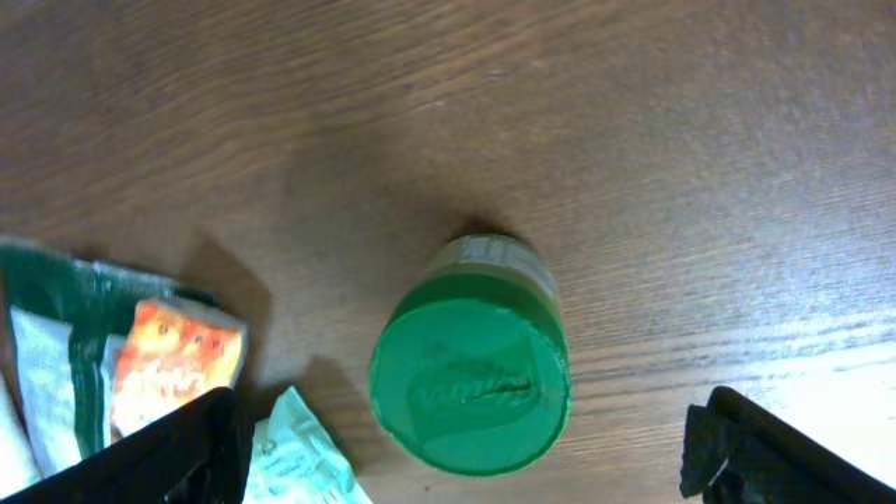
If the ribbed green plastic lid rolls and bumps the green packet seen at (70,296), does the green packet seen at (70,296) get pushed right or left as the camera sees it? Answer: Left.
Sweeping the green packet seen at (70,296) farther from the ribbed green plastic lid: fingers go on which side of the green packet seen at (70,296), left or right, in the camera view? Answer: Right.
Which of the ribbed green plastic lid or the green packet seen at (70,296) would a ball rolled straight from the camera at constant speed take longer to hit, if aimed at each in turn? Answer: The green packet.
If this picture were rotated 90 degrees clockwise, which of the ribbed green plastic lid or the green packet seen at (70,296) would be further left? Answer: The ribbed green plastic lid.
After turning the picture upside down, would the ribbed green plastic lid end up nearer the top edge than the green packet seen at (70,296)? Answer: Yes.
